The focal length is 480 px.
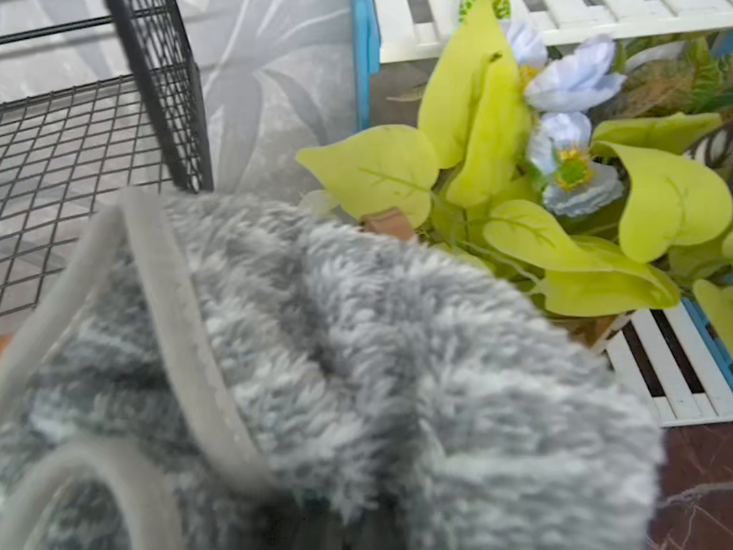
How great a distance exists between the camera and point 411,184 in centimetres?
21.4

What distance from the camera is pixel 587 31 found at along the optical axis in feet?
0.827

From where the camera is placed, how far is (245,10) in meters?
0.321

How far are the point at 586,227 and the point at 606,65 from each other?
0.230 ft

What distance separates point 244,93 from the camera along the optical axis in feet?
1.198

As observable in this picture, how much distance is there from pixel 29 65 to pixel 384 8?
23.7 cm

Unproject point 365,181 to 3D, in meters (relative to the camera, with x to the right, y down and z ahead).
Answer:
(-0.001, -0.039, 0.211)

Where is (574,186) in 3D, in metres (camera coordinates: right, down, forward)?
(0.095, -0.039, 0.224)

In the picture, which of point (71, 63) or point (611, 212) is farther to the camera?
point (71, 63)

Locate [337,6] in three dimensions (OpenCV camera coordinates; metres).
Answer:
(-0.022, -0.183, 0.340)

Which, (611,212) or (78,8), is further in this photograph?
(78,8)

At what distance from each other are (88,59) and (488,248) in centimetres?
28.8

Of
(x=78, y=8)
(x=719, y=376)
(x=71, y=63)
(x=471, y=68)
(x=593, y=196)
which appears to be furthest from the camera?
(x=719, y=376)

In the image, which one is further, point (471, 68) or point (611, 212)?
point (611, 212)

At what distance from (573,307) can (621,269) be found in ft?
0.076

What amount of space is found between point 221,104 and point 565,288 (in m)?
0.283

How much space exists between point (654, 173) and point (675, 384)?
0.945 ft

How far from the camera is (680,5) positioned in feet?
0.841

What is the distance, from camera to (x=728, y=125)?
22.1cm

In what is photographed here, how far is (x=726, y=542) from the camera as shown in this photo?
0.377 meters

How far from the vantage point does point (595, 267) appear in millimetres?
204

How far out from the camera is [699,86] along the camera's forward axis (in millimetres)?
277

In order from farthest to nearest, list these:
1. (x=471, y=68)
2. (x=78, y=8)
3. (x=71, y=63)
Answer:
(x=71, y=63) > (x=78, y=8) > (x=471, y=68)
